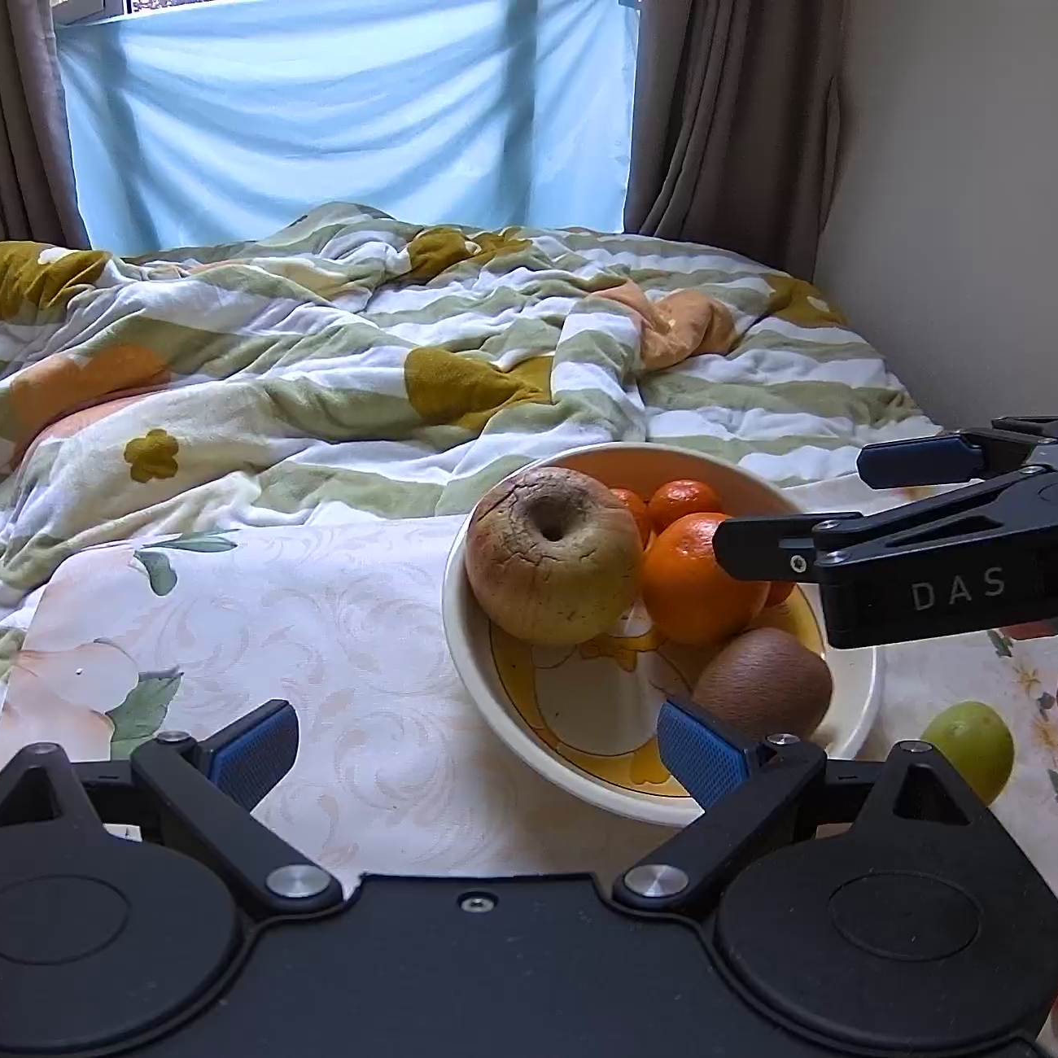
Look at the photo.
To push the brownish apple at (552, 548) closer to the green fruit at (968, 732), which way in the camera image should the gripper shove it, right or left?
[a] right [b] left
[a]
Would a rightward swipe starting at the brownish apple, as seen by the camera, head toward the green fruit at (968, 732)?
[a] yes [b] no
[a]
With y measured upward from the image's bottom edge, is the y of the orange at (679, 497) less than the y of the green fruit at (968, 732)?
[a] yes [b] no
[b]
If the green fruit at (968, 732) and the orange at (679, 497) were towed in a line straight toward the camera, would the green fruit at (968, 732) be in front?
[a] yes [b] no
[a]
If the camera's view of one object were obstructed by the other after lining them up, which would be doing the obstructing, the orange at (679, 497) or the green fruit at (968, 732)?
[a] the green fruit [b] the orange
[a]
